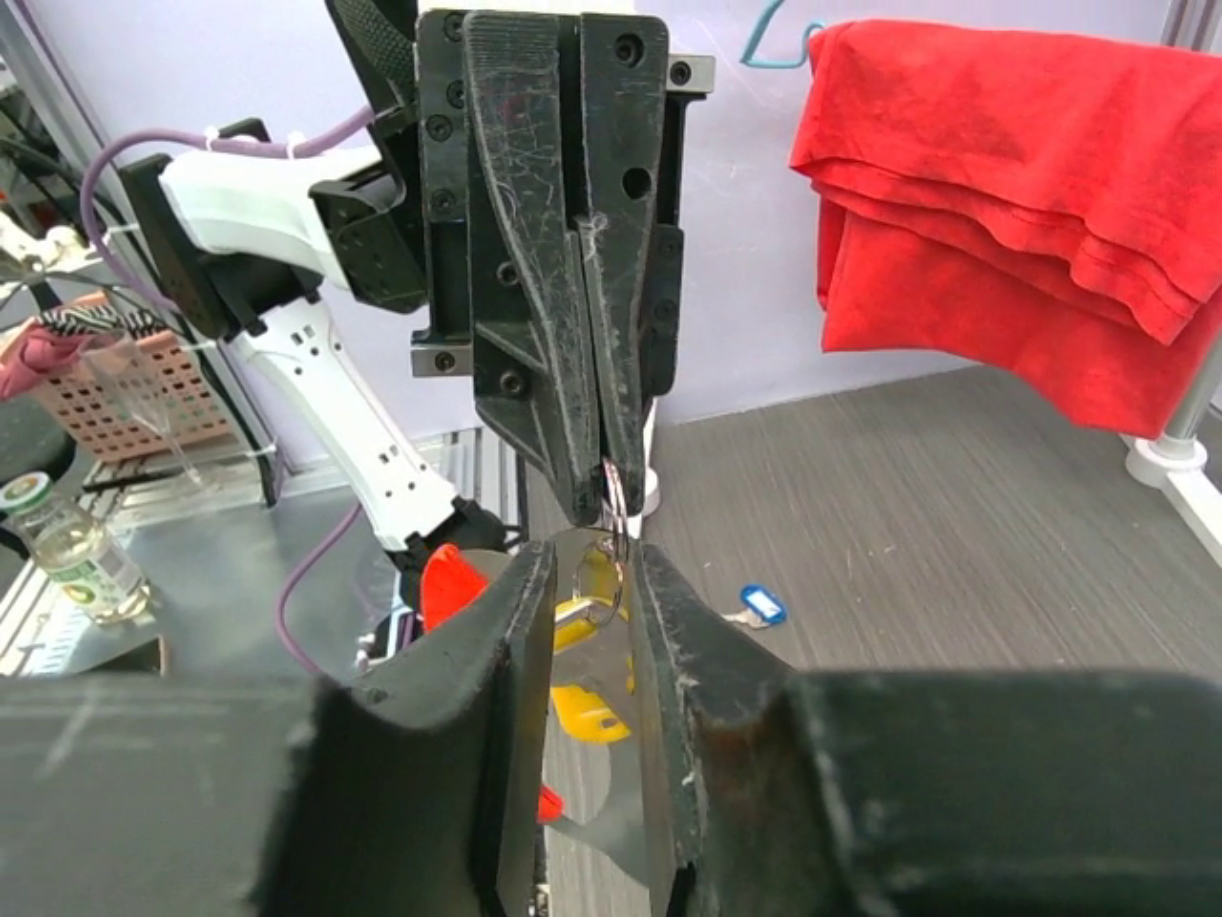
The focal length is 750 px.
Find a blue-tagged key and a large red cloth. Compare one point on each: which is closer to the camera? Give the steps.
Blue-tagged key: at (757, 597), depth ≈ 66.3 cm
Large red cloth: at (1020, 182), depth ≈ 50.4 cm
Compare the depths: 50.4 < 66.3
Closer to the camera: large red cloth
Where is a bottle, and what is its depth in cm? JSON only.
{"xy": [73, 549], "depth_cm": 71.3}
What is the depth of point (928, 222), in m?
0.58
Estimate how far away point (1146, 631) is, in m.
0.58
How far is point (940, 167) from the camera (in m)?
0.55
